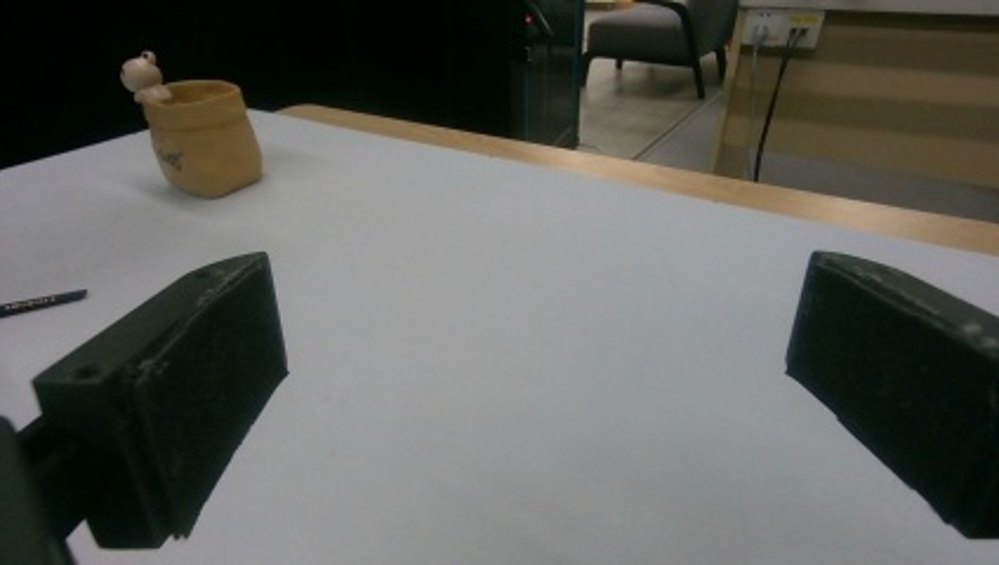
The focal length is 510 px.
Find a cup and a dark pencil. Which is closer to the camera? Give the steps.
Cup: at (206, 147), depth ≈ 39.6 cm
Dark pencil: at (50, 300), depth ≈ 29.7 cm
Depths: 29.7 < 39.6
Answer: dark pencil
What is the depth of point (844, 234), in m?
0.33
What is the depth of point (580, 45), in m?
1.96
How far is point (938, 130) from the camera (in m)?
1.19
